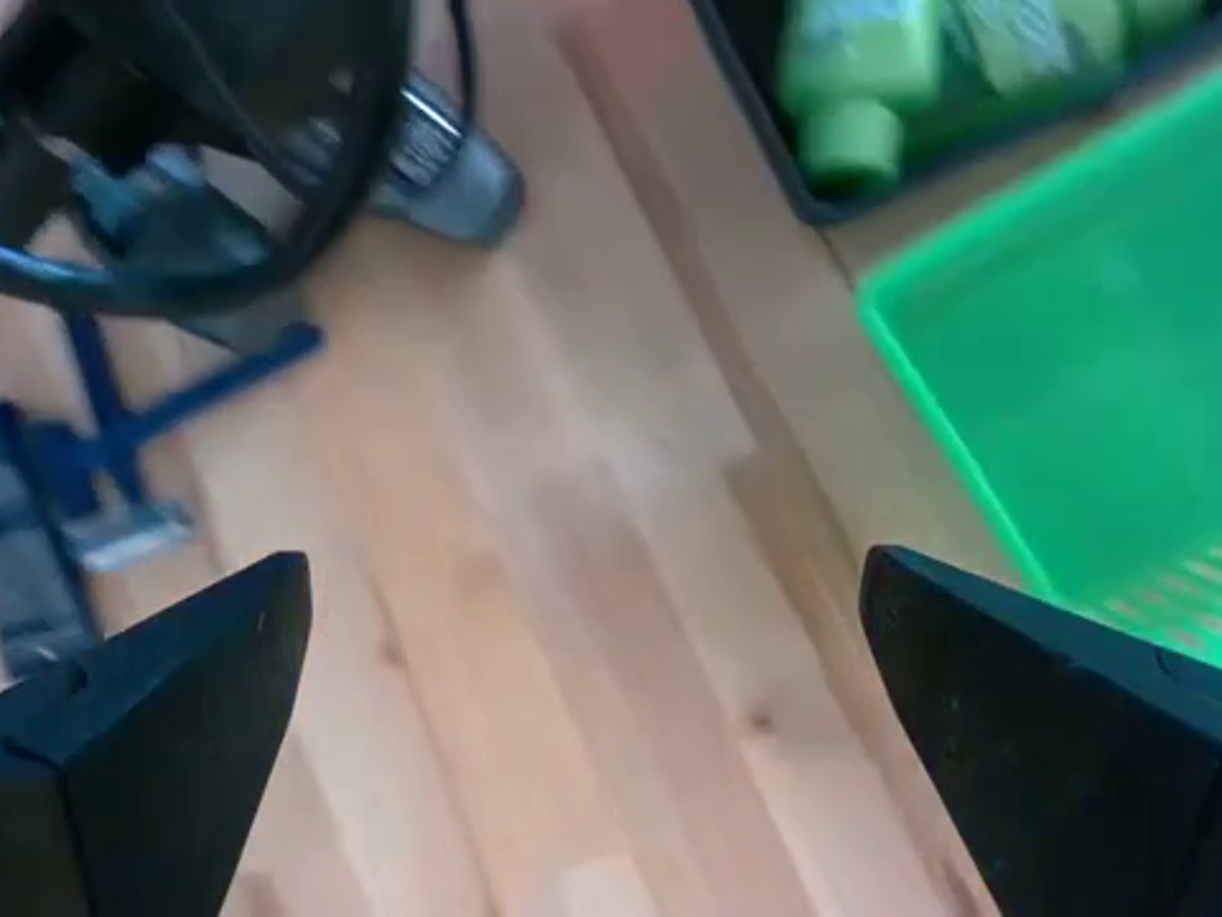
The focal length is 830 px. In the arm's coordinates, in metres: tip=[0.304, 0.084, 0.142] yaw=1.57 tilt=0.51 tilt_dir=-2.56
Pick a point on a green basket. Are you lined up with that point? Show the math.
Green basket: at (1106, 327)
Where the gripper would land: (708, 546)
Gap right in the image ≈ 0.109 m
Gap up in the image ≈ 0.062 m
Image right, in the arm's axes = (cos(yaw), sin(yaw)) = (cos(1.57), sin(1.57)) = (0.001, 1.000)
Image up, in the arm's axes = (-sin(yaw), cos(yaw)) = (-1.000, 0.001)
Move = gap right × image right + gap up × image up = 0.109 × (0.001, 1.000) + 0.062 × (-1.000, 0.001) = (-0.062, 0.109) m
New position = tip + move = (0.304, 0.084) + (-0.062, 0.109) = (0.242, 0.193) m
Length of the move = √((-0.062)² + 0.109²) = 0.125 m
Lined up (within 0.02 m)? 0.125 ≥ 0.02, so no
